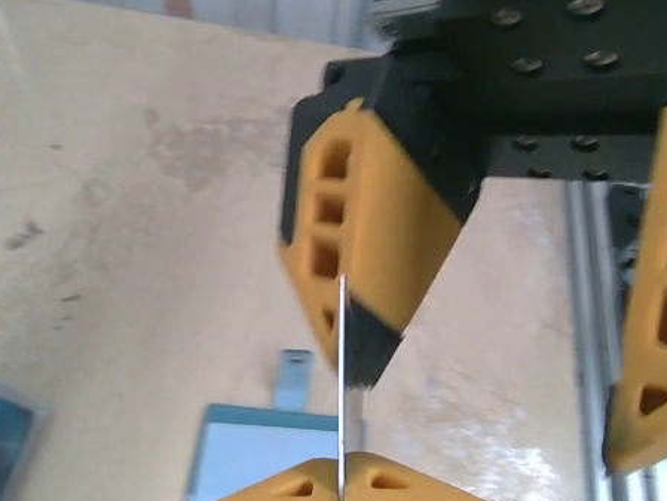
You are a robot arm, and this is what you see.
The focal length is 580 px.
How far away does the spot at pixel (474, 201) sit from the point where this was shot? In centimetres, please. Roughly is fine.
18
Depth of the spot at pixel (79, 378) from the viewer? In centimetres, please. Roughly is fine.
39
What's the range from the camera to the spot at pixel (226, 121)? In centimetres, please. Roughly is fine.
55
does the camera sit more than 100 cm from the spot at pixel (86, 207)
no
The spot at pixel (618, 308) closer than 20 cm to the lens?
no
